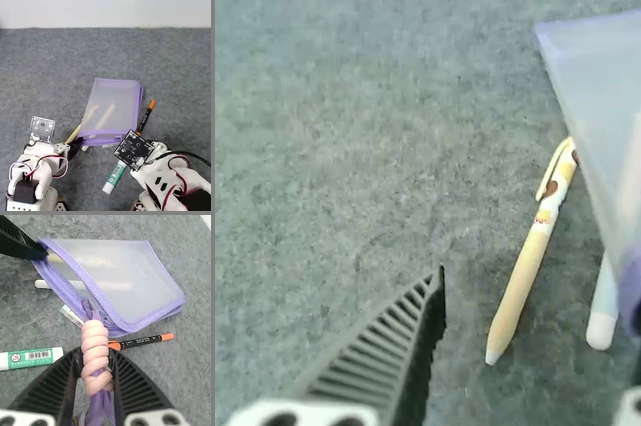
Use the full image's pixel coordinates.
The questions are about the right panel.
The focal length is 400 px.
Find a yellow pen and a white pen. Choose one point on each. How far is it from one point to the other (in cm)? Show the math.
Yellow pen: at (530, 266), depth ≈ 20.0 cm
White pen: at (603, 306), depth ≈ 18.7 cm
Gap across the image ≈ 3.6 cm
Depth gap = 20.0 − 18.7 = 1.3 cm
Total distance = √(gap across the image² + depth gap²) = √(3.6² + 1.3²) = 3.8 cm
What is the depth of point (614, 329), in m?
0.190
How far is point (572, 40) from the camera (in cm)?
26.9
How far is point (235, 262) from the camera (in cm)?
21.8
